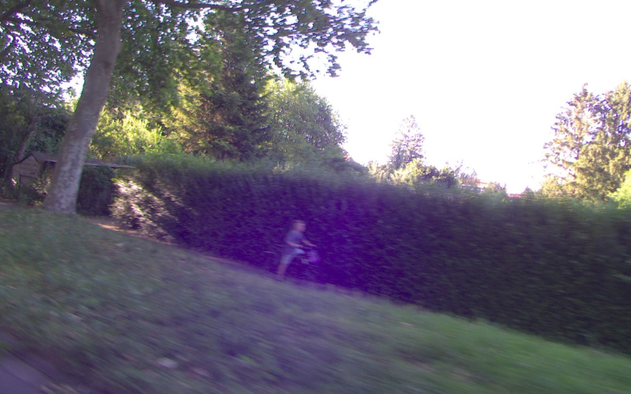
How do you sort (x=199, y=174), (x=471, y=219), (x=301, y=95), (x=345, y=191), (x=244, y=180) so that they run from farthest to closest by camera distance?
(x=199, y=174) > (x=301, y=95) > (x=244, y=180) > (x=345, y=191) > (x=471, y=219)

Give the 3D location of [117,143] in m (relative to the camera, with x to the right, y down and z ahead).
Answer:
(-19.23, -5.02, 45.78)

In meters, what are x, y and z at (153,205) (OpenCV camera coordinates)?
(-5.62, 0.27, 16.33)

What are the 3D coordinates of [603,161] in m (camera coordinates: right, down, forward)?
(34.97, -4.17, 52.54)

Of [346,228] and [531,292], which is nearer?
[531,292]

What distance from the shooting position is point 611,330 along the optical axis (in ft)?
26.2

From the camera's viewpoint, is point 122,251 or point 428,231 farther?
point 428,231

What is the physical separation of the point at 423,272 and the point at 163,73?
12081mm

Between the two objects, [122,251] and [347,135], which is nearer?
[122,251]

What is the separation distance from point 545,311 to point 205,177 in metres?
11.0

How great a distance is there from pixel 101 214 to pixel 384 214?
14.6 meters

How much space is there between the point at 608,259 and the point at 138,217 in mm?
14339

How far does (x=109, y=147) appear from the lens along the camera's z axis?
140ft

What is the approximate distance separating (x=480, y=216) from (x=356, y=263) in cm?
320

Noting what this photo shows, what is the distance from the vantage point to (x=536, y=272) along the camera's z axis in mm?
8762

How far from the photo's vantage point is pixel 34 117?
2601cm

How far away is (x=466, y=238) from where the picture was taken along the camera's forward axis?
9706 mm

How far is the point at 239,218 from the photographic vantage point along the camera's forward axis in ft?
43.8

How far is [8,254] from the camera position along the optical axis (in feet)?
21.0

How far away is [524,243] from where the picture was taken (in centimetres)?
891

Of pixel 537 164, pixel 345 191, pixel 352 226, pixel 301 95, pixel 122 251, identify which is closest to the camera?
pixel 122 251

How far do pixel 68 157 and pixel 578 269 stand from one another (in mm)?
11560

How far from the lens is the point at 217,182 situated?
14.6 metres
